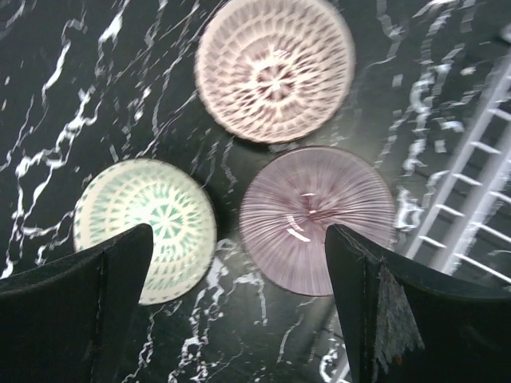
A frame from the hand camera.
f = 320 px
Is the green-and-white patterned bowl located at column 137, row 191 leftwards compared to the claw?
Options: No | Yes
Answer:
Yes
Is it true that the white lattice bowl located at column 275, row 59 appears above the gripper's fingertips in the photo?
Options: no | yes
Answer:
yes
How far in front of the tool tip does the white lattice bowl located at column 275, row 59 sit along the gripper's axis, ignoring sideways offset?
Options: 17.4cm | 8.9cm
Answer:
17.4cm
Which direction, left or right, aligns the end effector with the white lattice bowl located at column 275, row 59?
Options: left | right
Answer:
right
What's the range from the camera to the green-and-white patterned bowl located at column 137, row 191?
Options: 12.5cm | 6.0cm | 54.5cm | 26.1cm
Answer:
26.1cm
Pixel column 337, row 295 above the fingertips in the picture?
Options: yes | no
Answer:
no
